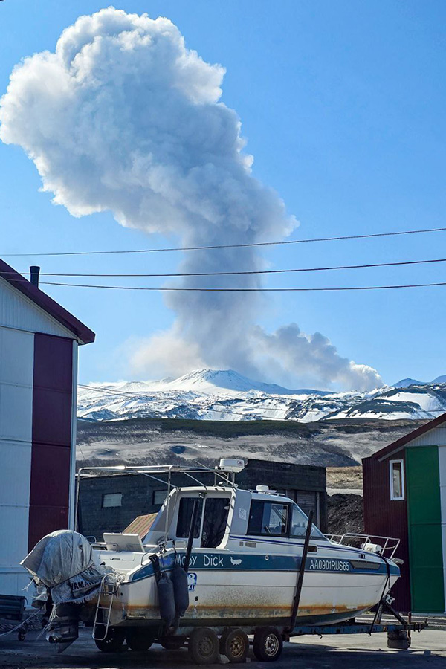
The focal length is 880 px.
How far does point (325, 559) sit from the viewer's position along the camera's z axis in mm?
17141

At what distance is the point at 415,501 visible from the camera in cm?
3319

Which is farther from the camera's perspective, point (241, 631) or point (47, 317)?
point (47, 317)

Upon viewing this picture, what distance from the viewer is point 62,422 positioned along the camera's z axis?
2466cm

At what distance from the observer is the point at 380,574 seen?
1828 centimetres

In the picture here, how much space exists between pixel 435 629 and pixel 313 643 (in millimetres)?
7226

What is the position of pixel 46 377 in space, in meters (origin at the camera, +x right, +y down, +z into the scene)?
(-4.91, 1.19, 24.50)

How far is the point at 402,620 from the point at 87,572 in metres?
7.23

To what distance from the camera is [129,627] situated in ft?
50.3

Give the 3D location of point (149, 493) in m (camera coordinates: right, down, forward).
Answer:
(-3.22, 6.93, 38.28)

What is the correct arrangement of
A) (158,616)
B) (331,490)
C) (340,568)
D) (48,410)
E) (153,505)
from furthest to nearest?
(331,490) > (153,505) > (48,410) > (340,568) > (158,616)

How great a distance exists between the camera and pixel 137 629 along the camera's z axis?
643 inches

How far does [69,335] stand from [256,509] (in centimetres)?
1043

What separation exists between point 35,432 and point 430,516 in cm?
1605

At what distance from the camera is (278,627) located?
16.3 metres

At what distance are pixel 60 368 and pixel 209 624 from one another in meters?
11.3

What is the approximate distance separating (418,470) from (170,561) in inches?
796

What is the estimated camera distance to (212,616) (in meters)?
15.3

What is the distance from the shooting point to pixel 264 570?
1602 cm

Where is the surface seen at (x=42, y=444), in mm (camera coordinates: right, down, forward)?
(-4925, 2996, 24062)

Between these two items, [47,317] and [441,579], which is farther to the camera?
[441,579]

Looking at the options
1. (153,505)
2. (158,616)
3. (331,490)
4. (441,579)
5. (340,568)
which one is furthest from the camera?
(331,490)

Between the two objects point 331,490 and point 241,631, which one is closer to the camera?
point 241,631
